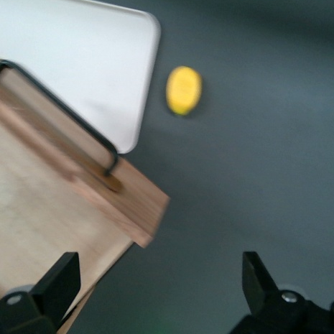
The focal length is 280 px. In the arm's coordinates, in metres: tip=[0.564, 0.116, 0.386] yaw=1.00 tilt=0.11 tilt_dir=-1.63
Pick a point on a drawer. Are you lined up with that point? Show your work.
Drawer: pixel (21, 197)
Where the gripper would land: (192, 151)
Offset right in the picture ~ -0.228 m
Offset up in the picture ~ -0.034 m
Picture right, in the arm's axes = (cos(yaw), sin(yaw)) = (cos(1.00), sin(1.00)) = (0.540, 0.841)
Picture up, in the arm's axes = (-sin(yaw), cos(yaw)) = (-0.841, 0.540)
Move = offset right * picture right + offset up * picture up = -0.228 * (0.540, 0.841) + (-0.034) * (-0.841, 0.540) = (-0.095, -0.210) m
New position = tip + move = (0.564, 0.116) + (-0.095, -0.210) = (0.469, -0.094) m
Distance to move = sqrt((-0.095)**2 + (-0.210)**2) = 0.230 m
Lined up (within 0.02 m)? 0.230 >= 0.02, so no
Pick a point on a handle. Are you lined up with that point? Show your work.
Handle: pixel (65, 110)
Where the gripper would land: (192, 151)
Offset right in the picture ~ -0.120 m
Offset up in the picture ~ 0.083 m
Picture right, in the arm's axes = (cos(yaw), sin(yaw)) = (cos(1.00), sin(1.00)) = (0.540, 0.841)
Picture up, in the arm's axes = (-sin(yaw), cos(yaw)) = (-0.841, 0.540)
Move = offset right * picture right + offset up * picture up = -0.120 * (0.540, 0.841) + 0.083 * (-0.841, 0.540) = (-0.135, -0.056) m
New position = tip + move = (0.564, 0.116) + (-0.135, -0.056) = (0.429, 0.060) m
Distance to move = sqrt((-0.135)**2 + (-0.056)**2) = 0.146 m
Lined up (within 0.02 m)? 0.146 >= 0.02, so no
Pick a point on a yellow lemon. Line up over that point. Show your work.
Yellow lemon: pixel (184, 89)
Where the gripper would land: (192, 151)
Offset right in the picture ~ -0.009 m
Offset up in the picture ~ 0.116 m
Picture right, in the arm's axes = (cos(yaw), sin(yaw)) = (cos(1.00), sin(1.00)) = (0.540, 0.841)
Picture up, in the arm's axes = (-sin(yaw), cos(yaw)) = (-0.841, 0.540)
Move = offset right * picture right + offset up * picture up = -0.009 * (0.540, 0.841) + 0.116 * (-0.841, 0.540) = (-0.102, 0.055) m
New position = tip + move = (0.564, 0.116) + (-0.102, 0.055) = (0.462, 0.171) m
Distance to move = sqrt((-0.102)**2 + 0.055**2) = 0.116 m
Lined up before the move (within 0.02 m)? 0.116 >= 0.02, so no
